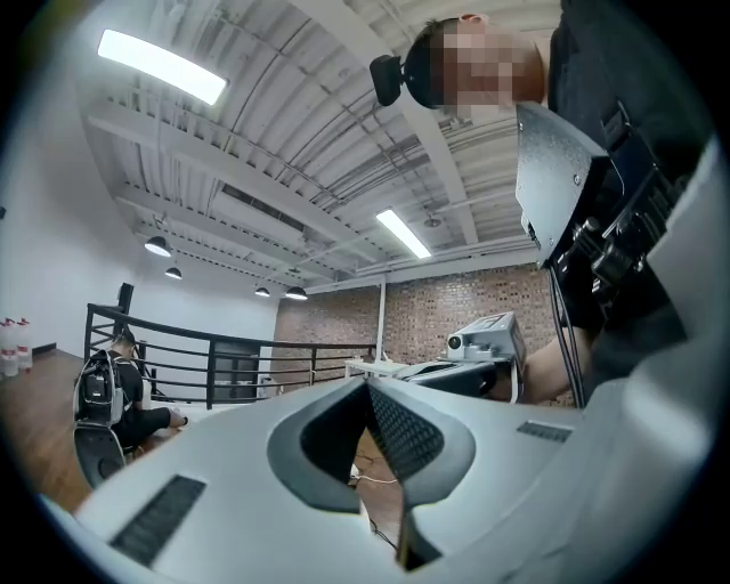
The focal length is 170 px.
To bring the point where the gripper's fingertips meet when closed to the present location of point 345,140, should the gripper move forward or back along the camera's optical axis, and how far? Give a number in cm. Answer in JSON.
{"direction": "forward", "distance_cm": 197.2}

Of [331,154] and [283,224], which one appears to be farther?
[283,224]

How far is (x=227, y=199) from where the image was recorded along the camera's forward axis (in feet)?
8.137

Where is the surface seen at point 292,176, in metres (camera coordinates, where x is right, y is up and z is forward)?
(-1.391, 2.105, 2.686)

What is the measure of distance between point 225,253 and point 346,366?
18.123 feet

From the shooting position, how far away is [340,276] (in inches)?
264.68

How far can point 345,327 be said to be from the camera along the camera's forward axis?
20.464 ft

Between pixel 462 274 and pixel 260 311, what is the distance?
7.313 m

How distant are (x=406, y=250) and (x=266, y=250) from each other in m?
4.164

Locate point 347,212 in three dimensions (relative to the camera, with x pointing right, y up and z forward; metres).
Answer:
(-0.473, 1.760, 3.684)

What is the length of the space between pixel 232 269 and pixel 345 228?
488.1 cm

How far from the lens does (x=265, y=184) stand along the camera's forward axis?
2.539 m

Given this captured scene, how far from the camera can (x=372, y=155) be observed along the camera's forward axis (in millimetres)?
2325

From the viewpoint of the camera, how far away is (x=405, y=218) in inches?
147.03

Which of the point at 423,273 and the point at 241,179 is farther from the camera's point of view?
the point at 423,273

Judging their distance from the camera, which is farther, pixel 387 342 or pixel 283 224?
pixel 387 342

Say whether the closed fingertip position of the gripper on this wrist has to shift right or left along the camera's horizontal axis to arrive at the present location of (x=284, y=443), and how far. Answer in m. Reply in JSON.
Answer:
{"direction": "left", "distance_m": 0.036}

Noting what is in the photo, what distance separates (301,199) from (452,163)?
278.1cm

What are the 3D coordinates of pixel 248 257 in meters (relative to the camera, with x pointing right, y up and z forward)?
(-4.208, 1.169, 5.284)

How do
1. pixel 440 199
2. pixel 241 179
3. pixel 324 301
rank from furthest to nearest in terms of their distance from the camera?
pixel 324 301 → pixel 440 199 → pixel 241 179

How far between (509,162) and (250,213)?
481.9 cm

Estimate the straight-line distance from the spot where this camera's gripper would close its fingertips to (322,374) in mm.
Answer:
4781

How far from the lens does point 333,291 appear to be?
696.4 centimetres

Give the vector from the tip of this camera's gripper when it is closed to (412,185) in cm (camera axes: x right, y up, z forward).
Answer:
(80.3, 199.6, 273.5)

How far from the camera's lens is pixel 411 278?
17.007 feet

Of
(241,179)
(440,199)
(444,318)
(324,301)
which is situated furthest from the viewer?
(324,301)

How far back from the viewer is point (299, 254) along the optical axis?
5.334 m
